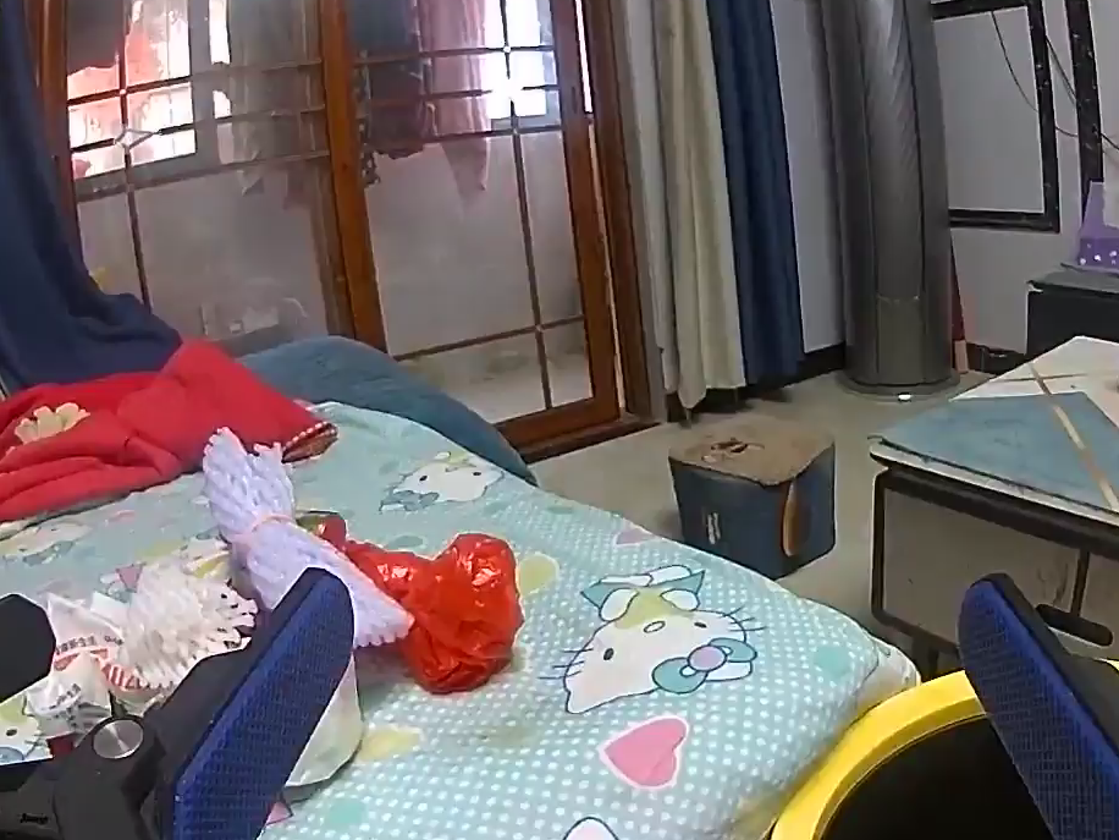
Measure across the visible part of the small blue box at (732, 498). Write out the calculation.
Actual size: about 31.2 cm
Edges: (677, 501), (835, 495)
Size in pixels = sqrt((835 - 677)^2 + (501 - 495)^2) = 158 px
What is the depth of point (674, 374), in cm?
232.1
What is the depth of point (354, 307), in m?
1.872
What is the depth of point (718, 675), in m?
0.302
